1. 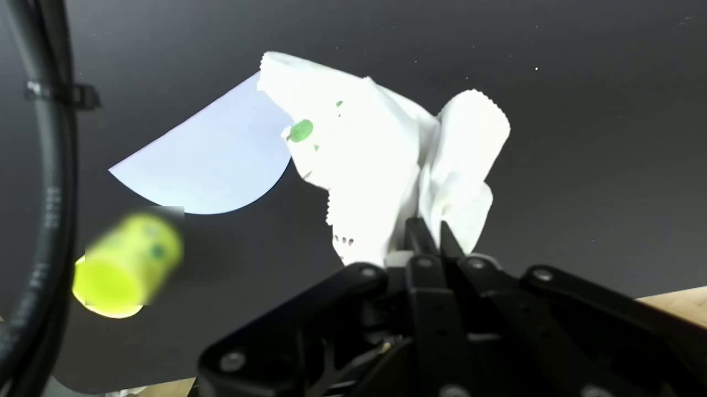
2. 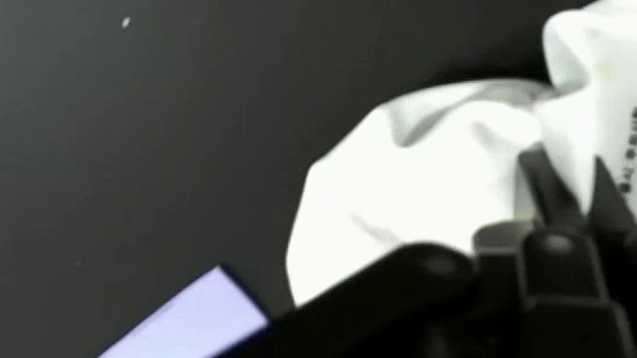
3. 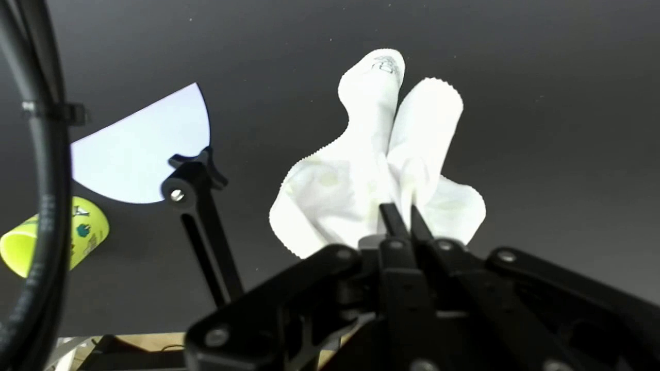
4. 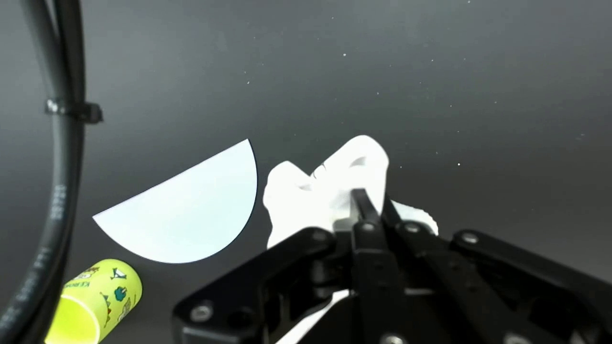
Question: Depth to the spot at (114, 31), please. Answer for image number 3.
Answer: 44cm

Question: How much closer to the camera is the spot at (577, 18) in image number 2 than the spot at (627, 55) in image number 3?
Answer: 21cm

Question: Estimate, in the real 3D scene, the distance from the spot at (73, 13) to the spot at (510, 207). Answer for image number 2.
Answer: 11cm

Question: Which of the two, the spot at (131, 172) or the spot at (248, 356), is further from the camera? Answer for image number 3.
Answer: The spot at (131, 172)

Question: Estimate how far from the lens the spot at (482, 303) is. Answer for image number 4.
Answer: 8cm

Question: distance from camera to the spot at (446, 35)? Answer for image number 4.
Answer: 40cm

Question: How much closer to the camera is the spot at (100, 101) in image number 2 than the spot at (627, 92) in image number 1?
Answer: 21cm

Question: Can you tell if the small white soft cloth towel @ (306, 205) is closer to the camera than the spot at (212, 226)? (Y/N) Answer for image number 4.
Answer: Y

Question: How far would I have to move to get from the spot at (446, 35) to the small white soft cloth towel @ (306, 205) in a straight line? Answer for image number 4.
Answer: 31cm

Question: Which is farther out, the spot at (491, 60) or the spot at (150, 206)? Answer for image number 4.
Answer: The spot at (150, 206)

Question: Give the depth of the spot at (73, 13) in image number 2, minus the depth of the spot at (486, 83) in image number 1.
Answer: -22cm

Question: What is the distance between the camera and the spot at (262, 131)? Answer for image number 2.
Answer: 21cm

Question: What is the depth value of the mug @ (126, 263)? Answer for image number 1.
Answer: 45cm

